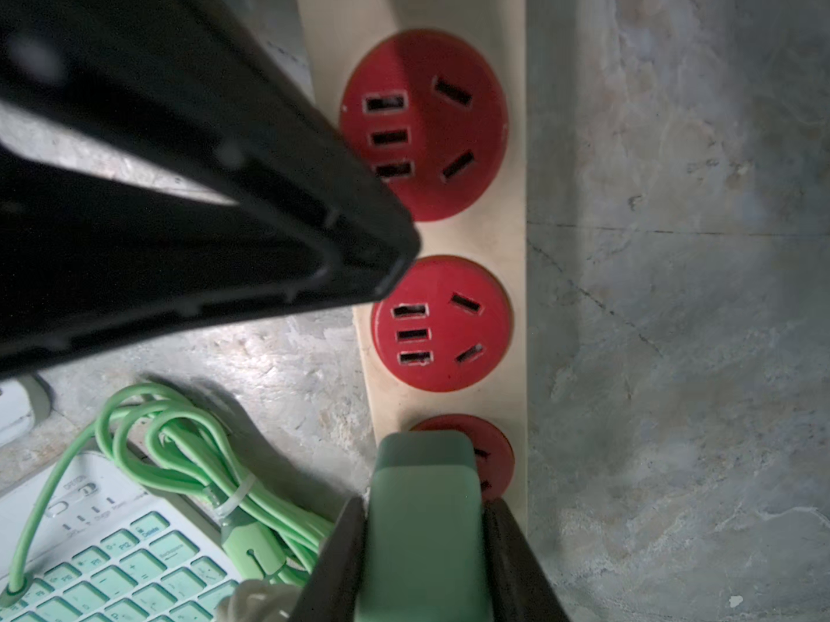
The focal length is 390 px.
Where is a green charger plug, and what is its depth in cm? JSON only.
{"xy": [425, 607], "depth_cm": 7.0}
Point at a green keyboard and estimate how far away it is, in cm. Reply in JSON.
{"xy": [137, 590], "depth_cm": 17.3}
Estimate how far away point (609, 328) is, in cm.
14.1
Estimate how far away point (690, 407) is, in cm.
15.5
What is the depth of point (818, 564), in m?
0.192
